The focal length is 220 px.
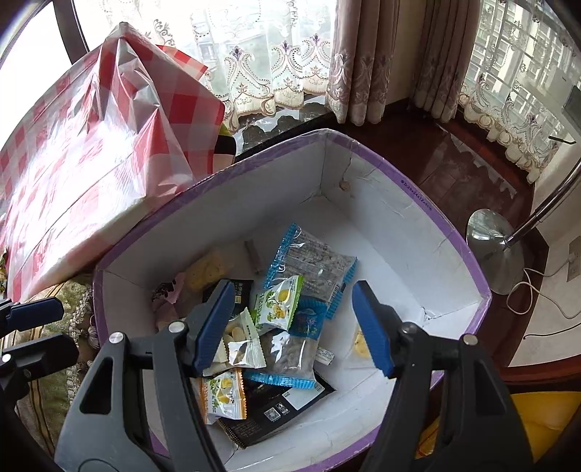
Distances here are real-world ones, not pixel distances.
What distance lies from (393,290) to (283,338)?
144mm

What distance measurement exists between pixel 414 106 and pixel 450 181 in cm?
56.1

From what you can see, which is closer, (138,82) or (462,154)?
(138,82)

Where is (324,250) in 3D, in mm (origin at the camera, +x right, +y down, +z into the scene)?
(34, 27, 246)

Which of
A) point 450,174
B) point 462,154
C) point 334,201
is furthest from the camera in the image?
point 462,154

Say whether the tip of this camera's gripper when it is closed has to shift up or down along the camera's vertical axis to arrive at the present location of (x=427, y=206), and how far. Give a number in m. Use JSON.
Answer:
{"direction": "up", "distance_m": 0.055}

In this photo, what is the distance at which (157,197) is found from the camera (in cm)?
16.7

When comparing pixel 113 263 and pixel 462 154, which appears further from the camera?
pixel 462 154

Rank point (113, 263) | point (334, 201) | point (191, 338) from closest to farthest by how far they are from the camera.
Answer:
point (191, 338) → point (113, 263) → point (334, 201)

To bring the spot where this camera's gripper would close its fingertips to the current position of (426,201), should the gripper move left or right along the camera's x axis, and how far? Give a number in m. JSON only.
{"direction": "right", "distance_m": 0.119}

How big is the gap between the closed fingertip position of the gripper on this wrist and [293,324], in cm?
9.7

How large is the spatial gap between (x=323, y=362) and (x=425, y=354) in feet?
0.574

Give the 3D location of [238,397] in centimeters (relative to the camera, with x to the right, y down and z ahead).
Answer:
(-5.5, 16.8, 16.7)

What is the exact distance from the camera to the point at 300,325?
0.205m

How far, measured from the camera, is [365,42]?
2.007ft

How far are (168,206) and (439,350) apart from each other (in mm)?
222

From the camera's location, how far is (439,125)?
1.208 m

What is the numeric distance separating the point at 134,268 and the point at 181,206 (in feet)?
0.320

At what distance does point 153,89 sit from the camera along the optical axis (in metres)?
0.188

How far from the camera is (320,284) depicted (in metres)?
0.230

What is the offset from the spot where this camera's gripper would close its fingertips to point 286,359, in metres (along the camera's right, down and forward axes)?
(-0.009, 0.092, 0.058)

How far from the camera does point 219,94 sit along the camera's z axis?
2.589 ft

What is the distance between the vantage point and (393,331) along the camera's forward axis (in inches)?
2.91

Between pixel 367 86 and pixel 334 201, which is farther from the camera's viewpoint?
pixel 367 86

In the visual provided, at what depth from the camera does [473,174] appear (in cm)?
104.1

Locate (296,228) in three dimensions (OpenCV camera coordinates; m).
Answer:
(0.003, 0.003, 0.257)

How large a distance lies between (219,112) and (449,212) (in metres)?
1.068
